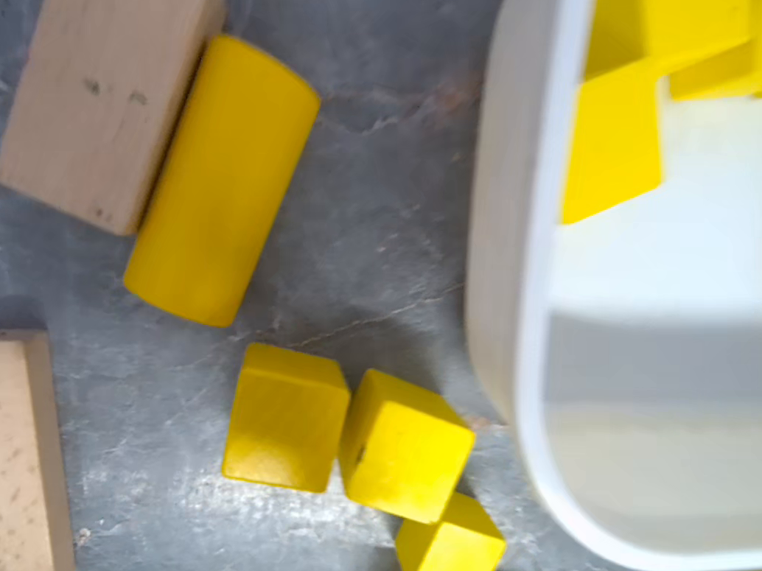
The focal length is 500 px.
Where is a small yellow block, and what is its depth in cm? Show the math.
Pixel: (293, 393)
Edges: (232, 408), (340, 432)
Span in the image = sqrt((340 - 232)^2 + (432 - 408)^2) = 111 px
Real span: about 2.9 cm
Distance from the camera = focal length * real span / span in the image = 500 * 2.9 / 111 = 13.1 cm
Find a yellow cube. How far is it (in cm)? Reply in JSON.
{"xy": [450, 553], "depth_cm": 15.7}
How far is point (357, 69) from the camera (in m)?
0.142
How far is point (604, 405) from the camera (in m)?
0.182
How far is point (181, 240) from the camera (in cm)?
12.0
